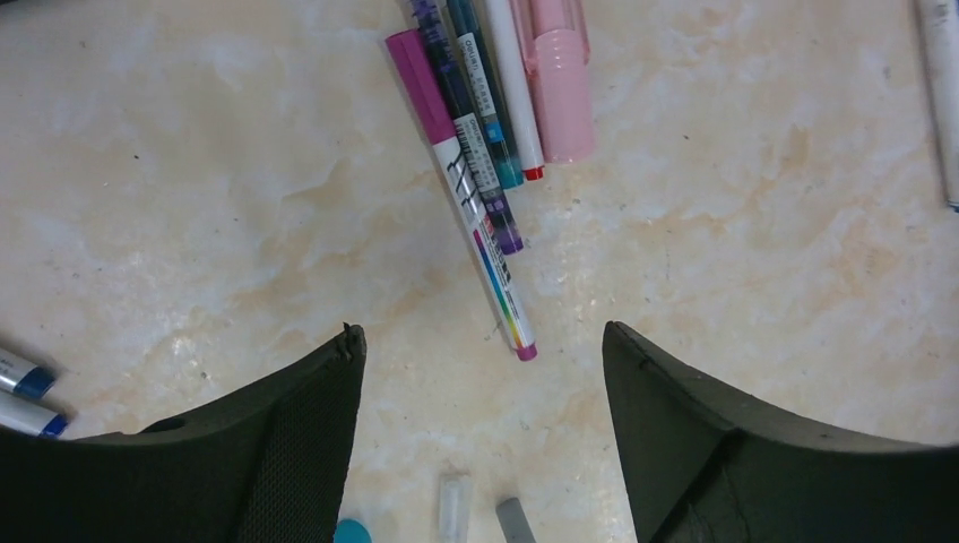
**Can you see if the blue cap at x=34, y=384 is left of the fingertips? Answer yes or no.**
Yes

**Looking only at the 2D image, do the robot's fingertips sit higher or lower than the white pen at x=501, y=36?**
Lower

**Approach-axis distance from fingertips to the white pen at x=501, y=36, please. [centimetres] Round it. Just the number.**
10

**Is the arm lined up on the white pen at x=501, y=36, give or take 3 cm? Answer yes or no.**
No

